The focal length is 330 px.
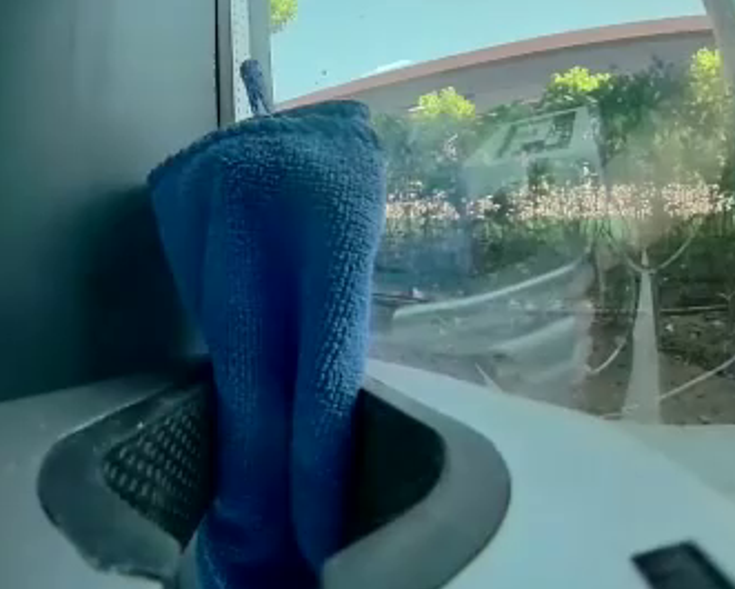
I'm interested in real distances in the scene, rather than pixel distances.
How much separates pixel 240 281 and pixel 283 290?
0.033 ft

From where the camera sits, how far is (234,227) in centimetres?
7.3

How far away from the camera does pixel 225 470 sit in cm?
8.9

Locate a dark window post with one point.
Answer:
(83, 76)

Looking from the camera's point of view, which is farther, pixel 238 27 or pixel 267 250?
pixel 238 27

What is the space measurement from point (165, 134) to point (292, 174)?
0.07 m

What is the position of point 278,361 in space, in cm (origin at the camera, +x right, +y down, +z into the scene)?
(-2.1, 1.6, 8.0)

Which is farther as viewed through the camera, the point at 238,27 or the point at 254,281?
the point at 238,27

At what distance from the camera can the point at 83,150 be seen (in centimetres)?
7.3

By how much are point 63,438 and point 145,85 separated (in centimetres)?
11.2

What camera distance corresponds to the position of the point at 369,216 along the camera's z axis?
7.7cm

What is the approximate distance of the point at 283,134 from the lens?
7.2cm

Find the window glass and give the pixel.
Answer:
(638, 76)

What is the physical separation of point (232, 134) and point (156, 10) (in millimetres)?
77

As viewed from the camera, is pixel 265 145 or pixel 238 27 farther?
pixel 238 27

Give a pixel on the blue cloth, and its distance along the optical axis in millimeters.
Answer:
(267, 365), 80 millimeters

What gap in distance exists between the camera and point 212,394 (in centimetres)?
8.5

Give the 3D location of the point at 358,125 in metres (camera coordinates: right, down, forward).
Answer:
(-0.001, -0.042, 0.078)

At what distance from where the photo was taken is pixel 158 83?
89mm

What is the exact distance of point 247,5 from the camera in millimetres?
107
